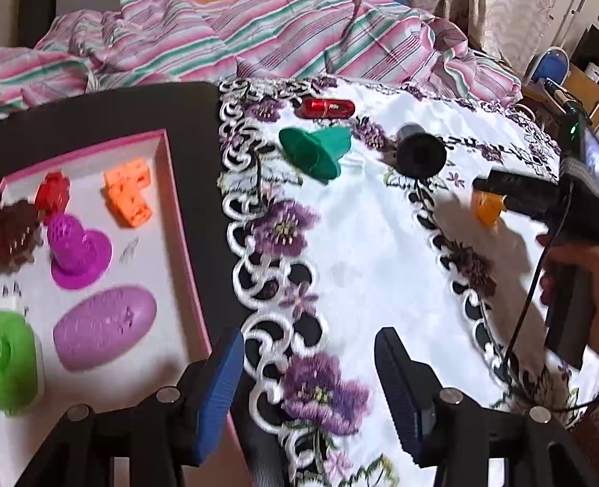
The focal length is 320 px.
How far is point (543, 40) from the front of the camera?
3.739ft

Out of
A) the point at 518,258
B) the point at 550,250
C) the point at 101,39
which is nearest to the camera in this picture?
the point at 550,250

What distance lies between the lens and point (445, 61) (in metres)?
0.564

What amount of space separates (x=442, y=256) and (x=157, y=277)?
0.242 m

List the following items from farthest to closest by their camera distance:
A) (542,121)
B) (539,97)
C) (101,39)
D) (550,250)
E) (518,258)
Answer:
(542,121)
(539,97)
(101,39)
(518,258)
(550,250)

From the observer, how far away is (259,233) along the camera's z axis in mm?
252

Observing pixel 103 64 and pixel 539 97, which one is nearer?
pixel 103 64

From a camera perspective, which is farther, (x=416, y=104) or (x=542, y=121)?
(x=542, y=121)

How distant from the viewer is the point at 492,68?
60.2 centimetres

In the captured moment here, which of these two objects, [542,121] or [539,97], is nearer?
[539,97]

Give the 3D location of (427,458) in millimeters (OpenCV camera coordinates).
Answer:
(31, 52, 59)

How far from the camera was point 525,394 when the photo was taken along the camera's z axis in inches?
7.61

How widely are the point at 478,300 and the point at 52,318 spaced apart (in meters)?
0.347

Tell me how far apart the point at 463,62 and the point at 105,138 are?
0.727 m

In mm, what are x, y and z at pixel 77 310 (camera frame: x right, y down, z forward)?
(-137, 40, 157)

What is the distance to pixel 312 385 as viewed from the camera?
0.182m

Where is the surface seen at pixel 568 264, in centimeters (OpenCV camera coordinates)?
(22.3, 1.6, 19.3)

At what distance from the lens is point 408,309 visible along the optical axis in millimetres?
229

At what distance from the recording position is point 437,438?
6.1 cm

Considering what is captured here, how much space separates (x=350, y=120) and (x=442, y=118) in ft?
0.666

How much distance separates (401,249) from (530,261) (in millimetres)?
183

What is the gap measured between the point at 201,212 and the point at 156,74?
40.1 cm

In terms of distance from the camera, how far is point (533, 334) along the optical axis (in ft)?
0.765
